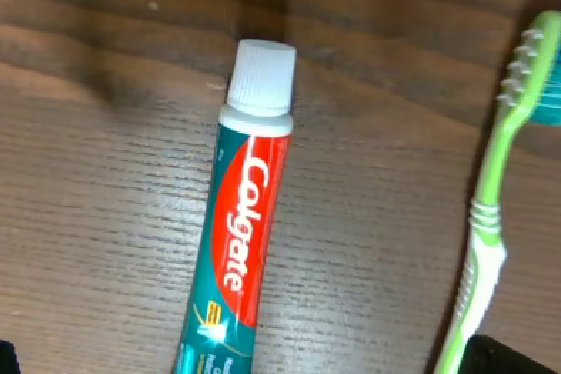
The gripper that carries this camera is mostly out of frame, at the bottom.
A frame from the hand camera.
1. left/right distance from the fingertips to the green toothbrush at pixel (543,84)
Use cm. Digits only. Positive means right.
8.9
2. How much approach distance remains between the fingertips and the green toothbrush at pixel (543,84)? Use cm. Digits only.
5.8
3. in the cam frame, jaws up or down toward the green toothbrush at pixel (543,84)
up
